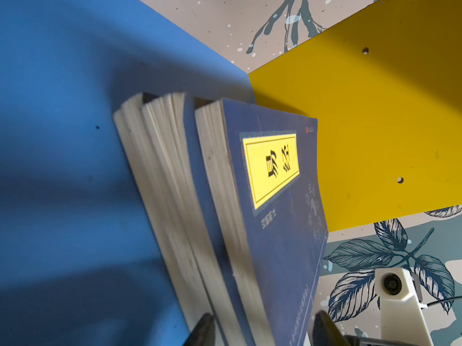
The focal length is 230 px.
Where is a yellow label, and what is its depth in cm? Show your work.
Pixel: (270, 152)
Edge pixels: (269, 136), (276, 192)
Size in pixels = √((276 - 269)² + (192 - 136)²) = 56 px
True size ≈ 3.1 cm
Depth = focal length · true size / size in pixels = 230 · 3.1 / 56 = 12.7 cm
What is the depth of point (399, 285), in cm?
24.7
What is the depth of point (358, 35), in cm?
22.9
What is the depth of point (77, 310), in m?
0.07
